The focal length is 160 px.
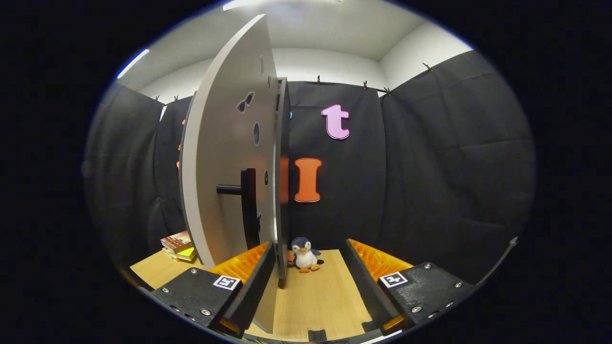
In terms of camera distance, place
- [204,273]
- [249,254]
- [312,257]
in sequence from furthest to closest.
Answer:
[312,257] > [249,254] > [204,273]

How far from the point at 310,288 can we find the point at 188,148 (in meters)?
0.70

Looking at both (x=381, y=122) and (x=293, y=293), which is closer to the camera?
(x=293, y=293)

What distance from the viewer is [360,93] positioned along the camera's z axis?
2.582 feet

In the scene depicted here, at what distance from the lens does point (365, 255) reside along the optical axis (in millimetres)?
117

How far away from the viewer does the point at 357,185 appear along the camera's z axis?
807 millimetres

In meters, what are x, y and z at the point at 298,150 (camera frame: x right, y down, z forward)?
(-0.059, -0.165, 0.794)

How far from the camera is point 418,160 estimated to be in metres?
0.62

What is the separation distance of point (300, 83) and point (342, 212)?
2.936ft

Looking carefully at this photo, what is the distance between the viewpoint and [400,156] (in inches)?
28.72

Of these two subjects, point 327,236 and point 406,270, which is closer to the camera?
point 406,270

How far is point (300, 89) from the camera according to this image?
0.78 m

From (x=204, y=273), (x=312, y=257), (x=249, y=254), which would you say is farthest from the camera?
(x=312, y=257)

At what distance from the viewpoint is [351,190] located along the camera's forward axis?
80.8 cm

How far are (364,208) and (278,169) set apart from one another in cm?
60.0

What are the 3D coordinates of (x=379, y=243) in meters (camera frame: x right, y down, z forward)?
(0.430, 0.461, 0.821)

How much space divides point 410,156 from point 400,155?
0.07 metres

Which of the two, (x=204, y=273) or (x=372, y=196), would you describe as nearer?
(x=204, y=273)

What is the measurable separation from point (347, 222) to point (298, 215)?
0.28 meters

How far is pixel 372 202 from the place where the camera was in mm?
812

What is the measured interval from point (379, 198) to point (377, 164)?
21.4cm

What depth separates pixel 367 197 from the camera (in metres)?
0.81

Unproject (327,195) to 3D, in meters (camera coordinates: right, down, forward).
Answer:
(0.090, 0.101, 0.809)
